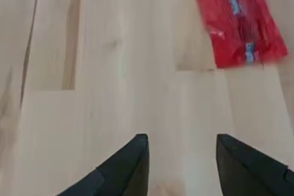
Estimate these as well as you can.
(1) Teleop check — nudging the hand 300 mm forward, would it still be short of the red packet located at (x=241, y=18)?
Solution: no
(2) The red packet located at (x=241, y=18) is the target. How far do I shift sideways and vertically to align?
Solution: Lining up the fingers on the red packet located at (x=241, y=18) means moving them 67 mm to the right and 37 mm up.
